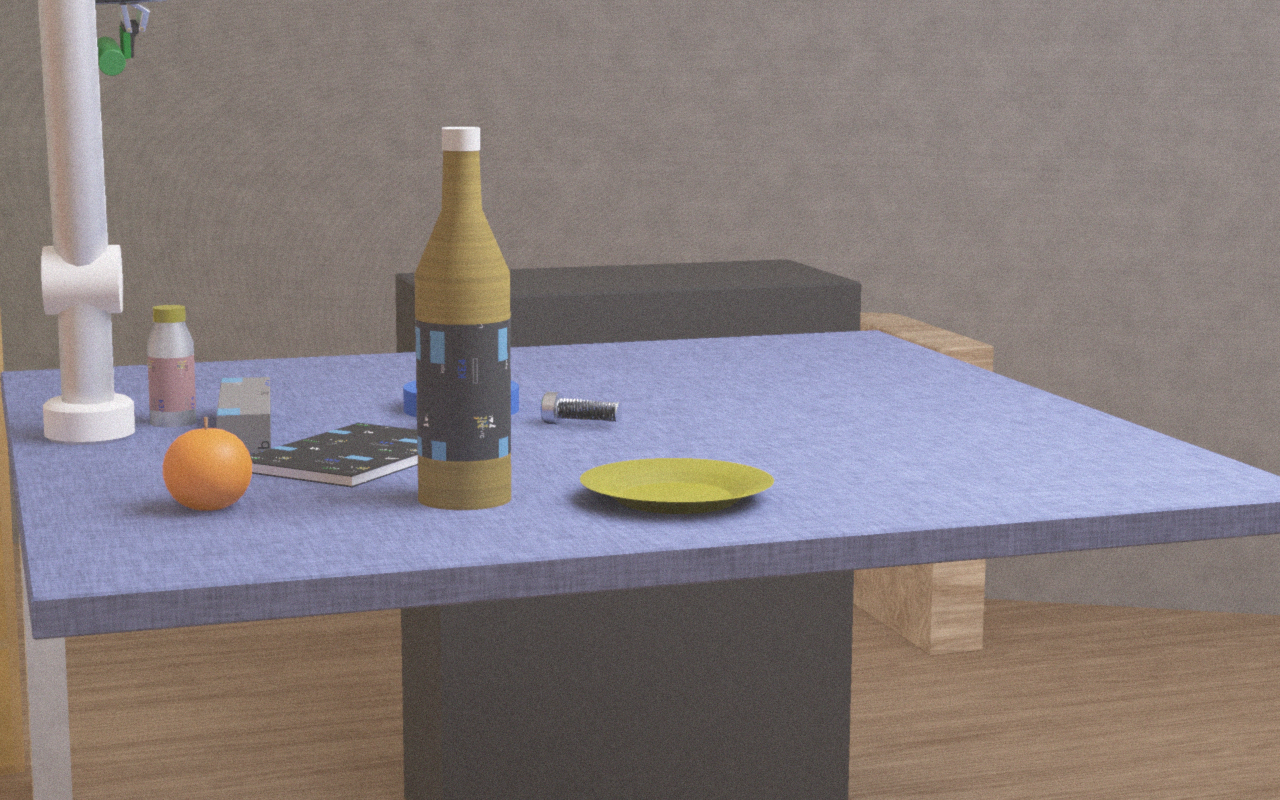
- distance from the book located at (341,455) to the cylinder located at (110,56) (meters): 0.78
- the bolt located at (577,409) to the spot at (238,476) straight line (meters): 0.43
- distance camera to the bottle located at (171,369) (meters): 1.97
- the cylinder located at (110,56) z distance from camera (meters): 2.37
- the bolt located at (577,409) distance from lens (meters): 1.99
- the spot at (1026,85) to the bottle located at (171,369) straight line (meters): 2.94
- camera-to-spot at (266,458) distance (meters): 1.80
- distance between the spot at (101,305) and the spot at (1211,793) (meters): 2.38
